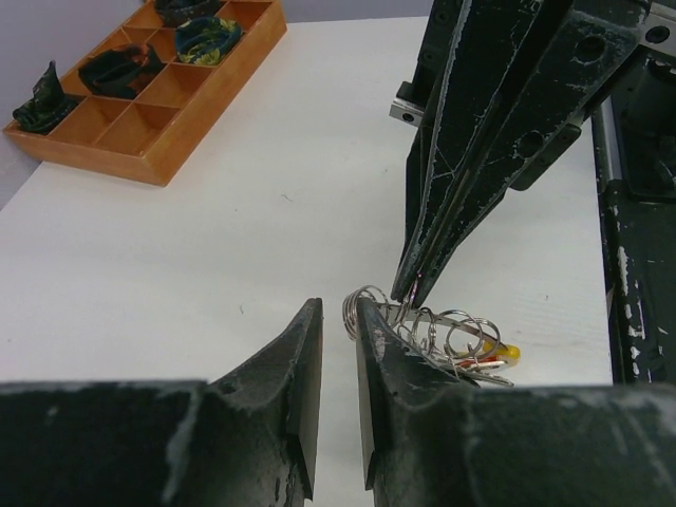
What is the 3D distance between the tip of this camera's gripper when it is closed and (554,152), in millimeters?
109

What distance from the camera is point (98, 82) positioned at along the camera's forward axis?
539mm

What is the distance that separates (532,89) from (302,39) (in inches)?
23.23

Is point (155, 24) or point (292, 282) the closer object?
point (292, 282)

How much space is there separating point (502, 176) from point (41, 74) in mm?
698

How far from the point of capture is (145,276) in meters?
0.424

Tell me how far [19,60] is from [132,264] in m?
0.369

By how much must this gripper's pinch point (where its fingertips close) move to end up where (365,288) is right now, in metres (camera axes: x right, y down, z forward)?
(0.021, 0.012, 0.213)

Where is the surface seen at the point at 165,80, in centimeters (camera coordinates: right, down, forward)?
(-24.5, -23.5, 55.9)

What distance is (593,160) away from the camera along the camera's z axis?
408 millimetres

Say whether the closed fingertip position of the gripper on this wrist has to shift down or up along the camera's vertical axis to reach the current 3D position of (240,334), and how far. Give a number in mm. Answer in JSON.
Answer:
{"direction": "down", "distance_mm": 54}

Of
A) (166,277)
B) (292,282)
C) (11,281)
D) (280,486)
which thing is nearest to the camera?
(280,486)

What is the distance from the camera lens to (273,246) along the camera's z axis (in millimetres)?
416

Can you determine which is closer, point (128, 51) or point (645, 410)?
point (645, 410)

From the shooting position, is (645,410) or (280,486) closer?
(645,410)

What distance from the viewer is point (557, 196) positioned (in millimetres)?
391

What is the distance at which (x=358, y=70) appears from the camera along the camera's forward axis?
56.1 centimetres

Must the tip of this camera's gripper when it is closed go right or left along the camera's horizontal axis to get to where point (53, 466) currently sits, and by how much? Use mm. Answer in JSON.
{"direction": "left", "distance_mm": 19}

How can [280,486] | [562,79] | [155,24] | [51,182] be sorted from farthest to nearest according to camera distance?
[155,24] → [51,182] → [562,79] → [280,486]

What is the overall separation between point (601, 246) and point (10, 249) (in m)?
0.633

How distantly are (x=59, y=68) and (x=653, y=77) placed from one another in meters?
0.755

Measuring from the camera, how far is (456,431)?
33 millimetres

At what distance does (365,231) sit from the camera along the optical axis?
0.406 m

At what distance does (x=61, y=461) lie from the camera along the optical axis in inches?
1.18

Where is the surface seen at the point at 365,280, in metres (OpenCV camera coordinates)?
(0.019, 0.025, 0.376)

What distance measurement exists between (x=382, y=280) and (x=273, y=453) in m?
0.323

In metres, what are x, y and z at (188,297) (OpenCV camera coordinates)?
(-0.152, 0.043, 0.401)
